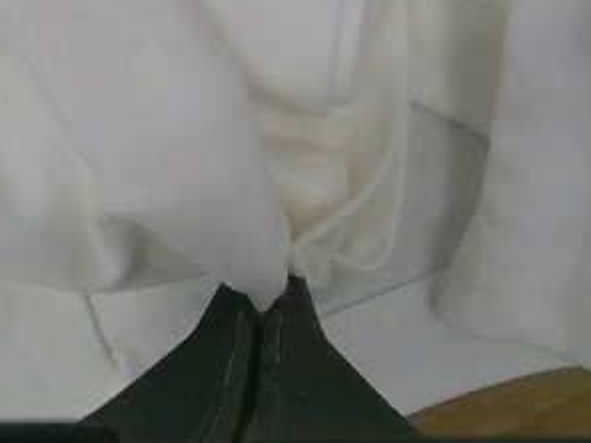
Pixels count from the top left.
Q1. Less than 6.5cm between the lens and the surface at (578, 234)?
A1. No

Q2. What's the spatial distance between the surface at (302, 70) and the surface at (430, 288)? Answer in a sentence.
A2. The distance separating the surface at (302, 70) and the surface at (430, 288) is roughly 5.3cm.

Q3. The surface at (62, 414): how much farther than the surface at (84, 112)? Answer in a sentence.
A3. Subtracting the depth of the surface at (84, 112) from that of the surface at (62, 414) gives 3.2cm.

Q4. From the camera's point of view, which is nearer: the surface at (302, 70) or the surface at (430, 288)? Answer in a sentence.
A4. Weighing the surface at (302, 70) against the surface at (430, 288) for camera distance, the nearer is the surface at (302, 70).

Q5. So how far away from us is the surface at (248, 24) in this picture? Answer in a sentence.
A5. The distance between the lens and the surface at (248, 24) is 13.0cm.

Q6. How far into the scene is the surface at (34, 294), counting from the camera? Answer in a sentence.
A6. The image puts the surface at (34, 294) at a depth of 15.4cm.

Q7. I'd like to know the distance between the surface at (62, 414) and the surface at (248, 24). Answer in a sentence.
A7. The distance from the surface at (62, 414) to the surface at (248, 24) is 8.9cm.

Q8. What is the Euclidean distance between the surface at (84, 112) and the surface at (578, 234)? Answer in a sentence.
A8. The 3D distance between the surface at (84, 112) and the surface at (578, 234) comes to 9.3cm.

